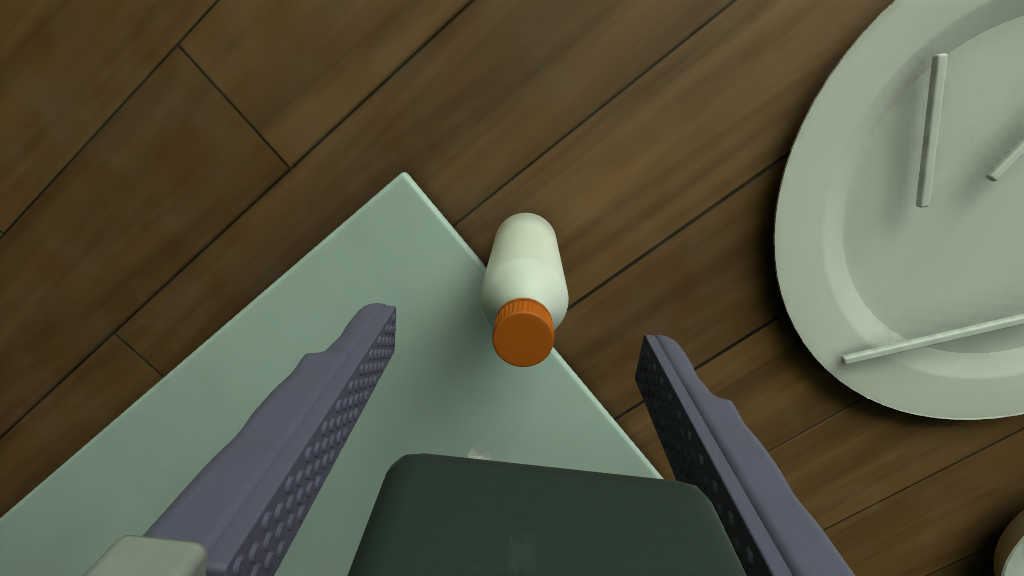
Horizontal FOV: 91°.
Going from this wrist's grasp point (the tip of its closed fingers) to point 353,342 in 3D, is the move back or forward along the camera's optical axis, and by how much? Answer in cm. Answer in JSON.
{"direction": "back", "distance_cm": 3.2}

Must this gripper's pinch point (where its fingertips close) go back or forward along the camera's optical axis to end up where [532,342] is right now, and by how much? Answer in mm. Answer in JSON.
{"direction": "forward", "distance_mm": 58}

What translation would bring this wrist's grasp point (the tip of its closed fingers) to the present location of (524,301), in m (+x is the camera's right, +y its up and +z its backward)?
(0.004, 0.012, -0.064)

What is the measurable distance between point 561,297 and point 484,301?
41 mm

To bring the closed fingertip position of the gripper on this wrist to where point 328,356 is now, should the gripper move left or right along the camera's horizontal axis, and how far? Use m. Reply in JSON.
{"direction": "left", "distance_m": 0.048}

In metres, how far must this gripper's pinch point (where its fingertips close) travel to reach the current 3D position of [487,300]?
0.098

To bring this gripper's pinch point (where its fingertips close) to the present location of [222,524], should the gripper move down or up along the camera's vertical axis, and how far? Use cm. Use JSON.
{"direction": "down", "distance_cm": 1.7}

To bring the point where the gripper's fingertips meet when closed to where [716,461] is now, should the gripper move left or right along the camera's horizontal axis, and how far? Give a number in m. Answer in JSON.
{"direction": "right", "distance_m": 0.041}

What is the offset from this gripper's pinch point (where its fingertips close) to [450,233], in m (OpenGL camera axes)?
(-0.049, 0.060, -0.215)

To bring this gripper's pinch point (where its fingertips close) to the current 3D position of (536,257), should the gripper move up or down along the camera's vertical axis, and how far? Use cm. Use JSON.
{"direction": "up", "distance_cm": 3.4}

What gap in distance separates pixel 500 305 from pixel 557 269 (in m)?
0.040

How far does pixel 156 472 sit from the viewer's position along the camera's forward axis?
0.466 m

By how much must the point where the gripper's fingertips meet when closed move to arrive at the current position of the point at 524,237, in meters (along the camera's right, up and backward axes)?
(0.006, 0.049, -0.140)

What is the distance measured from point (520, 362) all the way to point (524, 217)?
162 mm

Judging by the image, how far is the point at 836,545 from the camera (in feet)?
1.588

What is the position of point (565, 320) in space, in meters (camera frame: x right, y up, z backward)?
(0.044, -0.027, -0.416)

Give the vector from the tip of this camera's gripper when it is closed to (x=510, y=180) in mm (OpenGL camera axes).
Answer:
(-3, 99, -212)

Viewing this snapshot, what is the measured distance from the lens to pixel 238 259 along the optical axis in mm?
407

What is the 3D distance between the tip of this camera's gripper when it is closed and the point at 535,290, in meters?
0.087

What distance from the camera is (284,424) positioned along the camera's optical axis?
99mm
